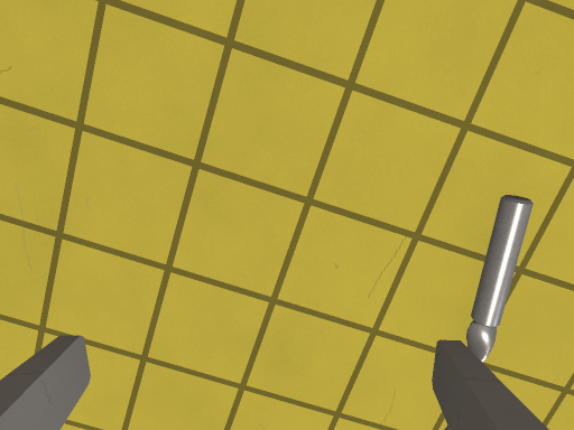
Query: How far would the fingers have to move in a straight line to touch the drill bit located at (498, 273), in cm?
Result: 7.9 centimetres.
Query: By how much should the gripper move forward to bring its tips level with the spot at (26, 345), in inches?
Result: 0.9 inches.
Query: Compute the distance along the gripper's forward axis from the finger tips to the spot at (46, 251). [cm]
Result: 2.3 centimetres.
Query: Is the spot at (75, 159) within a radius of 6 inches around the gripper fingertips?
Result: Yes.
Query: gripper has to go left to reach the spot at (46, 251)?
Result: Yes.
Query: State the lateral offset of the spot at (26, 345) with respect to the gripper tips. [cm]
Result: 8.7 centimetres left.
